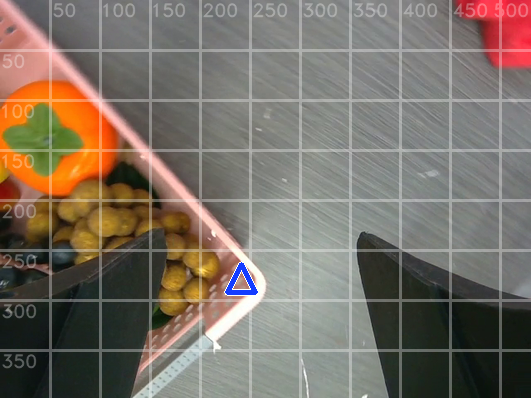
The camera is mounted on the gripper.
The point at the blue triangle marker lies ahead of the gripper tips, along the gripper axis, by 44 millimeters.
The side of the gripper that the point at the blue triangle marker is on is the left.
